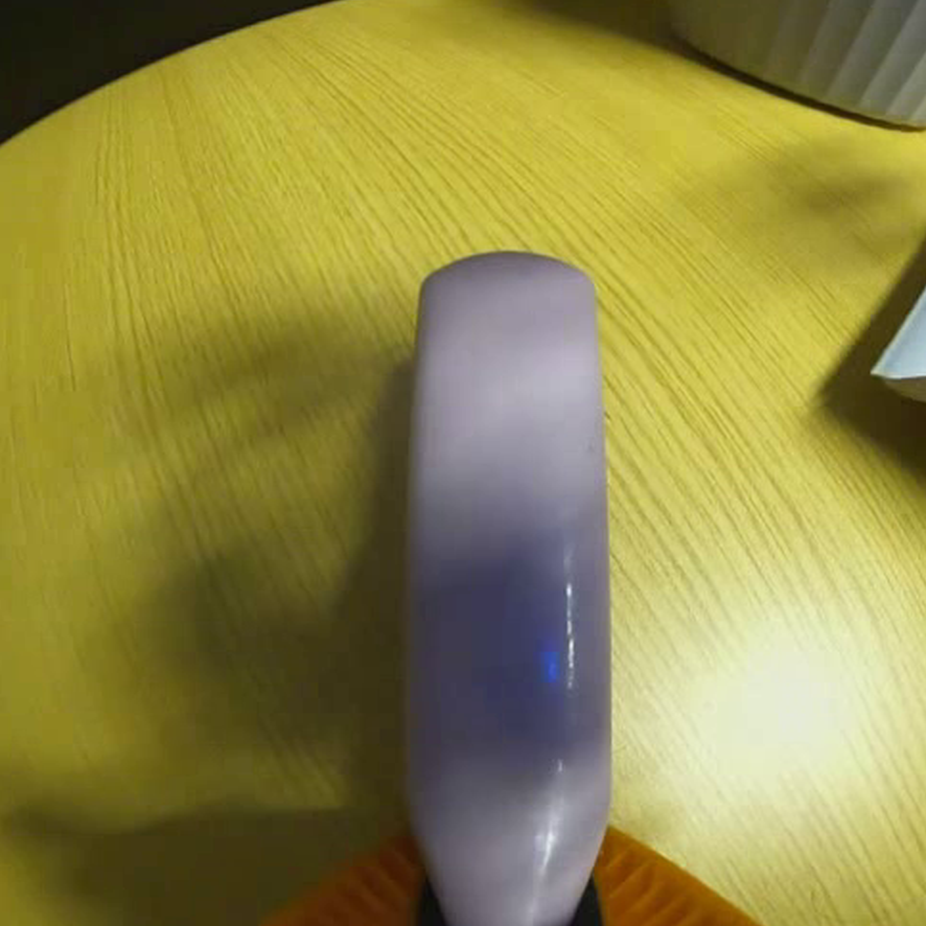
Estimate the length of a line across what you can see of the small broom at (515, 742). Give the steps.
True size ≈ 3.7 cm
Edges: (407, 742), (610, 742)
Size in pixels = 610 - 407 = 203 px
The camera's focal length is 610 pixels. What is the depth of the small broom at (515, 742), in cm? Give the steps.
Depth = focal length × true size / size in pixels = 610 × 3.7 / 203 = 11.1 cm
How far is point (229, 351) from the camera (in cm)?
15.7
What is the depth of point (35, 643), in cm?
13.9
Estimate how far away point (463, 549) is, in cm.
10.9
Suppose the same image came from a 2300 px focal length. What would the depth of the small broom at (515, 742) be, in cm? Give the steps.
Depth = focal length × true size / size in pixels = 2300 × 3.7 / 203 = 41.9 cm
